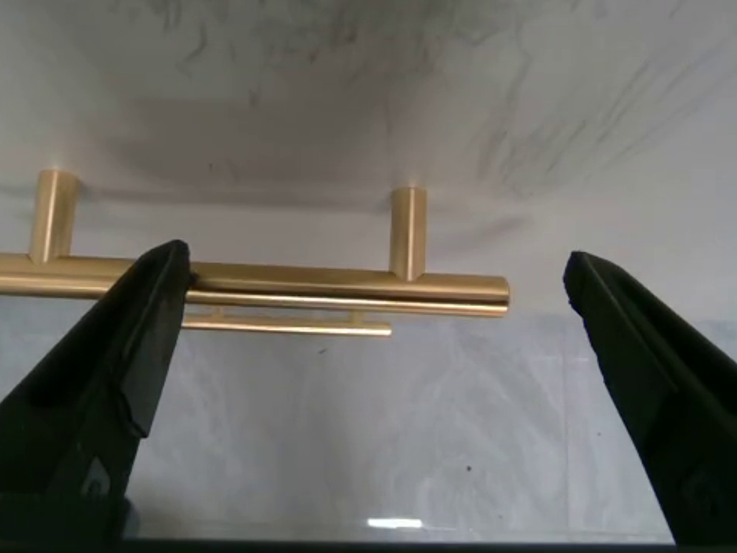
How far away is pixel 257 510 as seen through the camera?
46.3cm

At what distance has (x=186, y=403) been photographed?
470 millimetres

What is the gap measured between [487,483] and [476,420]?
0.06 metres

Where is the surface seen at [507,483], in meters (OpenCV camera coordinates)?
(0.133, 0.200, 0.490)

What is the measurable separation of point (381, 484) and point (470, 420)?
106mm

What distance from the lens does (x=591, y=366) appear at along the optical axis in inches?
20.34

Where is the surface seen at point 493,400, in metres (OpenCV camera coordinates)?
(0.121, 0.121, 0.499)

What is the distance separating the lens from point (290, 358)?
485mm

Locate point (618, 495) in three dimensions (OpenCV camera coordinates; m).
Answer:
(0.244, 0.215, 0.502)

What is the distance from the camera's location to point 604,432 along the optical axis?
20.01 inches

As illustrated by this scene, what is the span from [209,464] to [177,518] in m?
0.06

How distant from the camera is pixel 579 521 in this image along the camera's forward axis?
49.4 cm

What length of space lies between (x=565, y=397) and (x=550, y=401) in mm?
17

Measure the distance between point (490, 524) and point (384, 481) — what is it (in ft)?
0.36

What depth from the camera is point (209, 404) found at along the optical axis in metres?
0.47

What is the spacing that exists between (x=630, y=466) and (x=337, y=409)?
29.7 centimetres

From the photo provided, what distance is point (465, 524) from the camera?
1.579 feet

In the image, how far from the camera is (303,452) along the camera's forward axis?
18.66 inches
